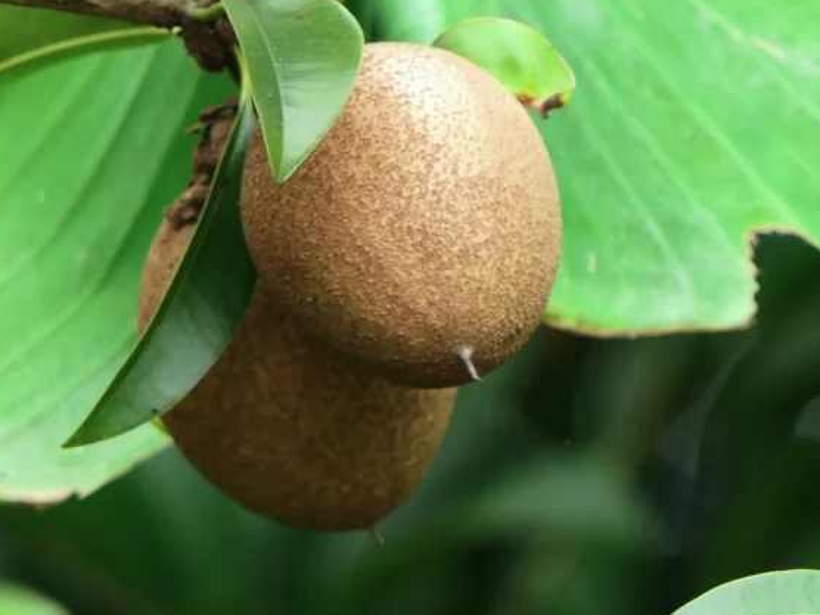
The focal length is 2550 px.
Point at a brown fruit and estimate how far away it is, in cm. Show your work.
Position in the image: (413, 221)
Edges: (390, 376), (435, 47)
Span in the image = √((435 - 390)² + (376 - 47)²) = 332 px
Actual span ≈ 6.3 cm
Distance = focal length × actual span / span in the image = 2550 × 6.3 / 332 = 48.4 cm
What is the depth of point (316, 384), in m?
0.526
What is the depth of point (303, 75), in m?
0.452
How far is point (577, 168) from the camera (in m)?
0.603
